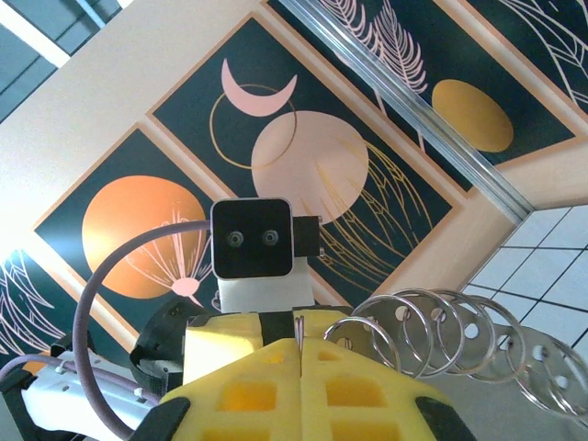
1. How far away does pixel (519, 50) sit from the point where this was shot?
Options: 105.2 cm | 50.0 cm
50.0 cm
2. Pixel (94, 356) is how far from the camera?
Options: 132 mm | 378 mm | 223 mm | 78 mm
378 mm
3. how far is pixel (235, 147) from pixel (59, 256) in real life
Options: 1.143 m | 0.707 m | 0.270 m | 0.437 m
0.437 m
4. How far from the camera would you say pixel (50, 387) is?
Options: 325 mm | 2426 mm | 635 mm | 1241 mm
325 mm
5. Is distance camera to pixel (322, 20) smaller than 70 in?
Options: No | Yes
Yes
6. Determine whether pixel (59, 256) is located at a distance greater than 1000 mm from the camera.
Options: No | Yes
No
